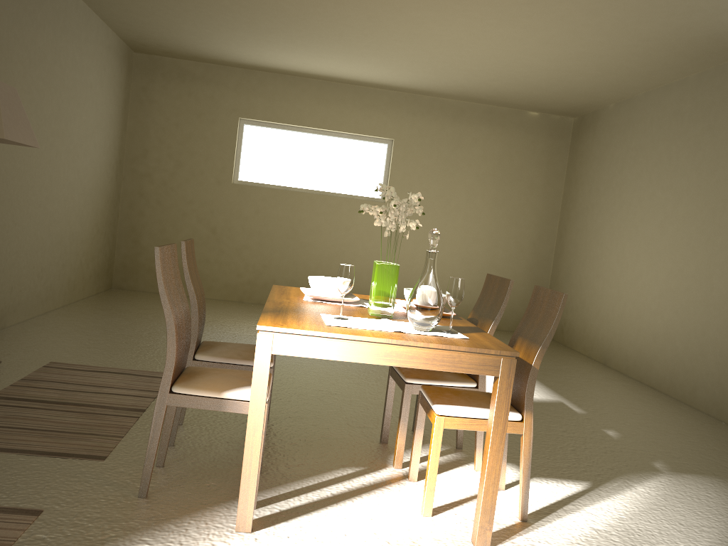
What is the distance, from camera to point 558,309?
2698 millimetres

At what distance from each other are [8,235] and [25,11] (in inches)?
69.1

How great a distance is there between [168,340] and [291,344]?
53cm

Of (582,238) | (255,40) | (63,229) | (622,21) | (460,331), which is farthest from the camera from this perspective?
(582,238)

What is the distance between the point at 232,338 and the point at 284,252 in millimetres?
2562

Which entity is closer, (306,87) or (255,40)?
(255,40)

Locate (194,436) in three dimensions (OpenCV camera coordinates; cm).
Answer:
(-88, 85, 329)

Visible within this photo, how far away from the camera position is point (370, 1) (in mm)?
5075

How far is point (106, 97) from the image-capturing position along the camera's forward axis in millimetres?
7050

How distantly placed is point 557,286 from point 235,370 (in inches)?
253

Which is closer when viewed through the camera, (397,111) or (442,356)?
(442,356)

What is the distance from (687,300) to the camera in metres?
5.64

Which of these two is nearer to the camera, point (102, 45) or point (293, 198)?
point (102, 45)

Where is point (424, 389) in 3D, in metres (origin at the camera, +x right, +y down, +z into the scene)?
(0.29, 0.55, 2.96)

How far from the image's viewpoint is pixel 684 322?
18.5 feet

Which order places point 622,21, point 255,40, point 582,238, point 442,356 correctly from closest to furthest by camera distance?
point 442,356 → point 622,21 → point 255,40 → point 582,238

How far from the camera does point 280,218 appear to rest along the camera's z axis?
8.25 metres

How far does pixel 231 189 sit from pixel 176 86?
1.45 meters

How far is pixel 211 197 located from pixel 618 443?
229 inches

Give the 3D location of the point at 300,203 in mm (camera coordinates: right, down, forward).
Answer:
(-834, -908, 8261)

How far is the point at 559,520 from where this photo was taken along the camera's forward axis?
111 inches

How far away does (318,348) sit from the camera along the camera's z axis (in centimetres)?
234

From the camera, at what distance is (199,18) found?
20.1ft
